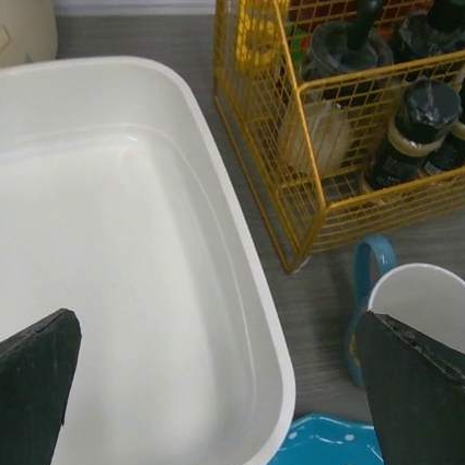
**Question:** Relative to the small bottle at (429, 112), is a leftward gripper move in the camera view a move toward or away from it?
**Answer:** away from

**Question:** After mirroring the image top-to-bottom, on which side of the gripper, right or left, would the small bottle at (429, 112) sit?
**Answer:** right

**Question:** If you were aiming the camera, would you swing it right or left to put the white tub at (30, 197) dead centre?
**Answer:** left

